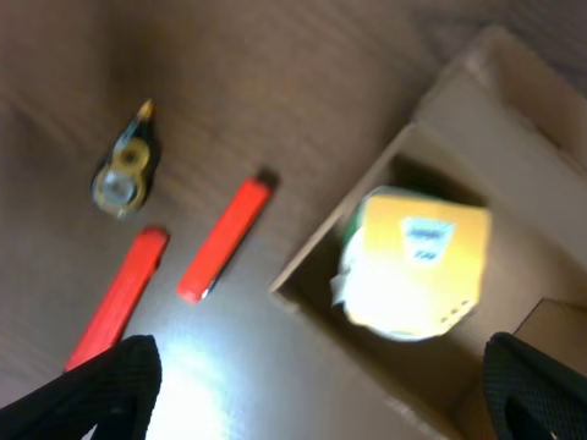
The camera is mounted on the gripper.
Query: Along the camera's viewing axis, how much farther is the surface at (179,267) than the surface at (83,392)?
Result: about 270 mm
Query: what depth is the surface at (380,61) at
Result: about 345 mm
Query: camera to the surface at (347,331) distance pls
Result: about 330 mm
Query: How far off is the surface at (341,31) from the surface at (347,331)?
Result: about 261 mm
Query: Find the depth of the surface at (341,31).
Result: about 347 mm
